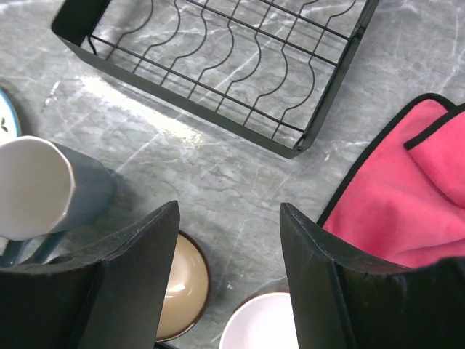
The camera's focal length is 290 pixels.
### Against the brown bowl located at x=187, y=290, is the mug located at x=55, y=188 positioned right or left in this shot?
Left

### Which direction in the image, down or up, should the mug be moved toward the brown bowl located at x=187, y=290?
Down

